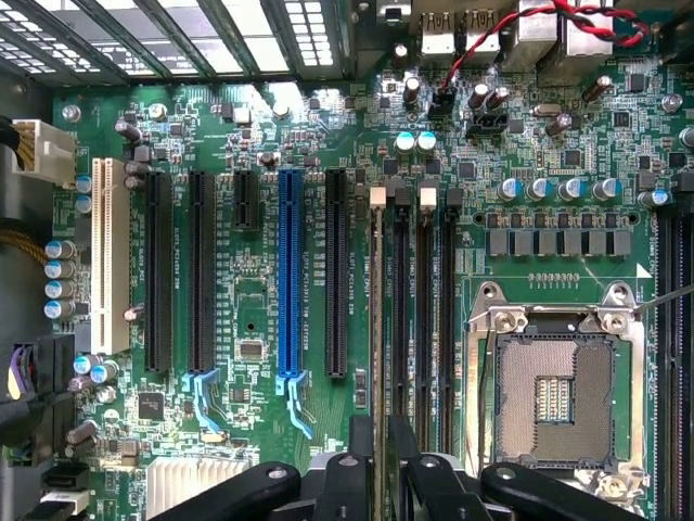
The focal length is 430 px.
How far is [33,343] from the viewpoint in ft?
0.58

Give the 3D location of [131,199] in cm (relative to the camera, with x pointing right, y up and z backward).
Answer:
(-9.9, 3.1, -19.7)

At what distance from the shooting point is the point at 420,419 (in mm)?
188

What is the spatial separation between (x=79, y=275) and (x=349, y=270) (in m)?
0.13

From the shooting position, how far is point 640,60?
0.18 meters

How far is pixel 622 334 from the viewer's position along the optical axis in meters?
0.18

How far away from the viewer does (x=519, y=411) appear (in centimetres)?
18.7

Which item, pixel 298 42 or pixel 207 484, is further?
pixel 207 484

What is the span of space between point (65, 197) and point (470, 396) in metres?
0.21

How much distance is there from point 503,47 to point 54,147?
7.79 inches

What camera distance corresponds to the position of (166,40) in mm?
166

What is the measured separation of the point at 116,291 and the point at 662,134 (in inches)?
9.83

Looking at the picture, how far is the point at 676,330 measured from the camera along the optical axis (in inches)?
7.15

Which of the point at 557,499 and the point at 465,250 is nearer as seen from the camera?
the point at 557,499

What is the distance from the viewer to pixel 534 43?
16.3cm

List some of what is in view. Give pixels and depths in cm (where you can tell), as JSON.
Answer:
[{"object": "open CPU socket", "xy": [553, 396], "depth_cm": 18.6}, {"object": "ram", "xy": [376, 315]}]

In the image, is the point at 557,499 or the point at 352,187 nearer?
the point at 557,499

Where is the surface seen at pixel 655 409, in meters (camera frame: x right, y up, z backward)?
(0.135, -0.063, -0.184)
